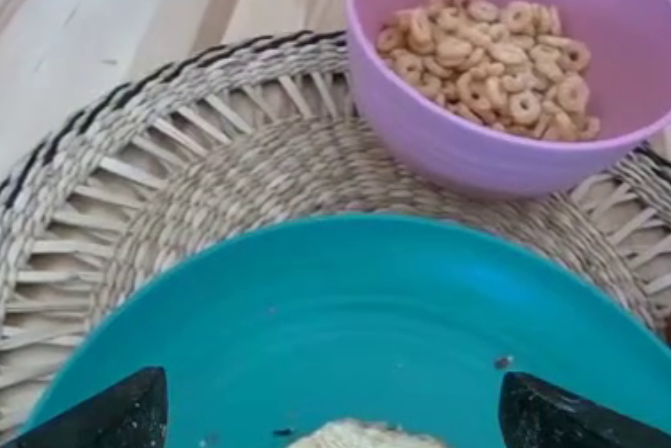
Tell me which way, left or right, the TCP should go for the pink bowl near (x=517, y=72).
right
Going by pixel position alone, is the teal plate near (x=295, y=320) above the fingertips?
yes
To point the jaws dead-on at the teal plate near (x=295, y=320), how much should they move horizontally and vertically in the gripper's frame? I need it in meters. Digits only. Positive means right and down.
[-0.006, 0.037]
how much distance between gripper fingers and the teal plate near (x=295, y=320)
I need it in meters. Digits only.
0.127
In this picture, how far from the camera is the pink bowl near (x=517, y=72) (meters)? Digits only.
0.270
